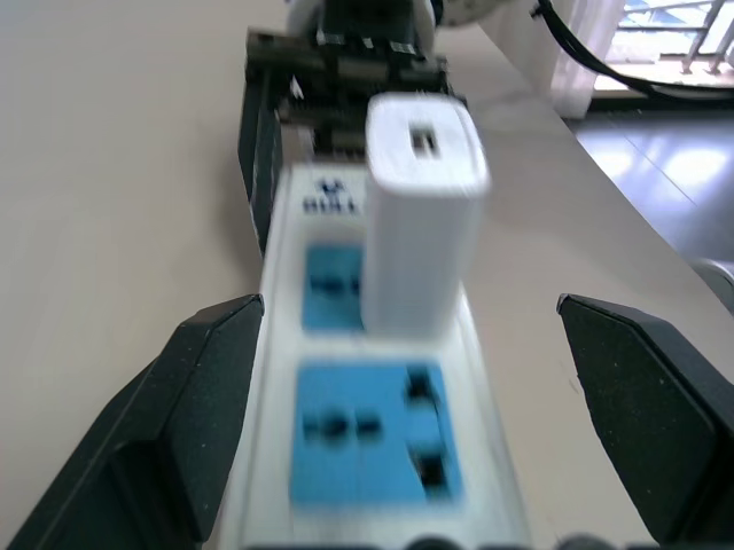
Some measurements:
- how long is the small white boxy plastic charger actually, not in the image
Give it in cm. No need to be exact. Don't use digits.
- Six centimetres
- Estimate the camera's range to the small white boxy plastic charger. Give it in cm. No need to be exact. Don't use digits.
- Nine centimetres
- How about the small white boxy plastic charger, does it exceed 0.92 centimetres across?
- Yes
